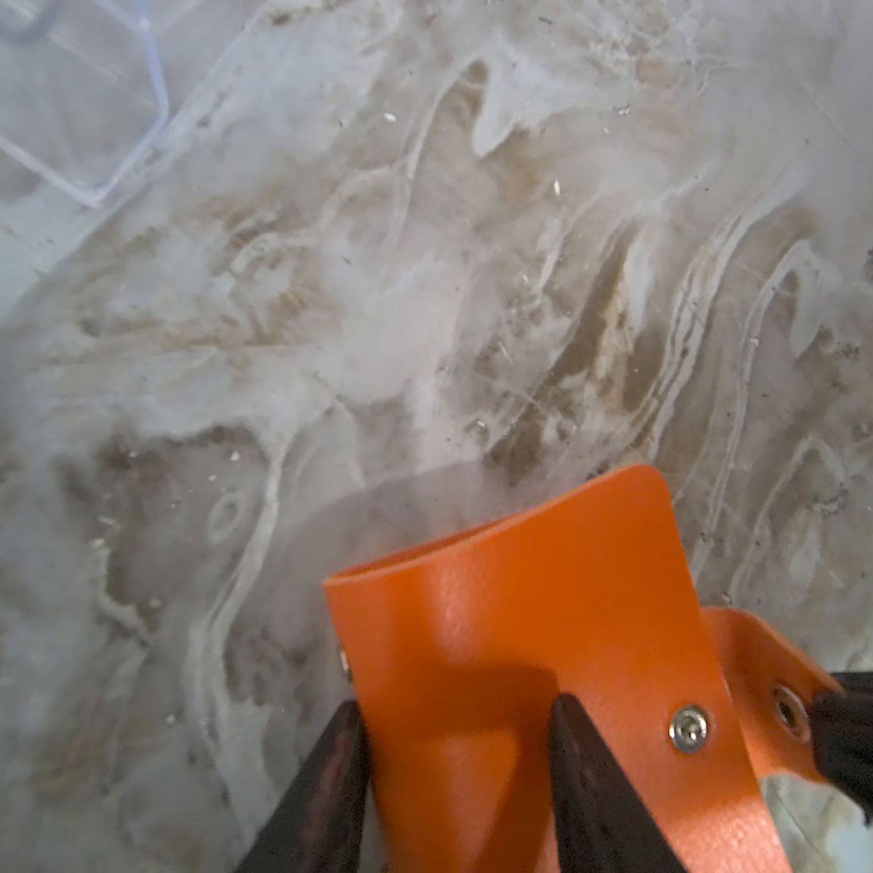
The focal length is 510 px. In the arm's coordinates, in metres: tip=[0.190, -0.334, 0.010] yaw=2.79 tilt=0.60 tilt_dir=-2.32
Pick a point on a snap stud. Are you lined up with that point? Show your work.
Snap stud: pixel (687, 728)
Going straight down, the gripper lands at: (453, 738)
Offset right in the picture: about 0.045 m
Offset up in the picture: about -0.001 m
Picture right, in the arm's axes = (cos(yaw), sin(yaw)) = (cos(2.79), sin(2.79)) = (-0.939, 0.344)
Picture up, in the arm's axes = (-sin(yaw), cos(yaw)) = (-0.344, -0.939)
Move = offset right * picture right + offset up * picture up = 0.045 * (-0.939, 0.344) + (-0.001) * (-0.344, -0.939) = (-0.042, 0.016) m
New position = tip + move = (0.190, -0.334) + (-0.042, 0.016) = (0.148, -0.318) m
Length of the move = sqrt((-0.042)^2 + 0.016^2) = 0.045 m
Lined up (within 0.02 m)? 0.045 >= 0.02, so no
